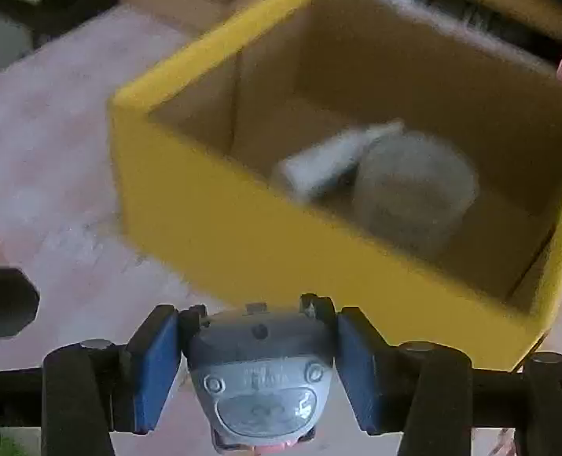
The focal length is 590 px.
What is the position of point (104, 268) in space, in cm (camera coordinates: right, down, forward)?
(-11.2, 2.7, 36.3)

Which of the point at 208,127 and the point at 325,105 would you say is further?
the point at 325,105

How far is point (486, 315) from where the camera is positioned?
0.768 feet

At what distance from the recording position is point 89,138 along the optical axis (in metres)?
0.44

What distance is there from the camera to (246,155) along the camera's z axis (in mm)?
444

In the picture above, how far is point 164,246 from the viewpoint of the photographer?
35.2 centimetres

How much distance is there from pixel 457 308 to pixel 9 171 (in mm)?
331

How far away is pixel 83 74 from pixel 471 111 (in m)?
0.33

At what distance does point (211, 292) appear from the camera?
353mm

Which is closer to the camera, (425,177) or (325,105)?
(425,177)

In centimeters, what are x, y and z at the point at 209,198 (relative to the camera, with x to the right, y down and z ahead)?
(-3.6, -1.4, 29.1)

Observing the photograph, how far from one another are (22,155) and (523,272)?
1.234ft

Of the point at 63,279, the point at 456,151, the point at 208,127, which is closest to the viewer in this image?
the point at 63,279

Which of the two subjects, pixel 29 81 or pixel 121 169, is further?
pixel 29 81

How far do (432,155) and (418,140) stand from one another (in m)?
0.02

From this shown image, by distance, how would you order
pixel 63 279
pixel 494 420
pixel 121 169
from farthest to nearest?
pixel 63 279
pixel 121 169
pixel 494 420

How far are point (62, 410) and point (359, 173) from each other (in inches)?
13.11

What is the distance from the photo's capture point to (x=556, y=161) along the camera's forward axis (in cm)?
39.3

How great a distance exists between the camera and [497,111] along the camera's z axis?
0.40 m

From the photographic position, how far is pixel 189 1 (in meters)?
0.53

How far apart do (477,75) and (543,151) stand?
0.07 meters

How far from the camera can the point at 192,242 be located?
32.7cm

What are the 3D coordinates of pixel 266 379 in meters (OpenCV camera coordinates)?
(-0.003, 0.036, 0.135)
